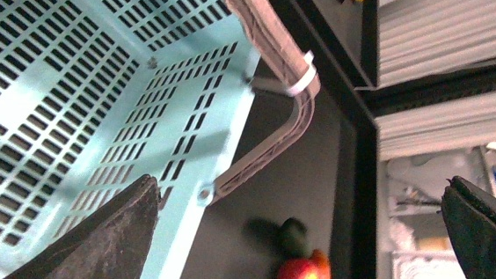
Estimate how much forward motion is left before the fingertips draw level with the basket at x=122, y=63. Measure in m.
approximately 0.374m
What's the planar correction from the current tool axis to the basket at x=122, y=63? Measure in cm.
left by 20.6cm, down by 11.4cm
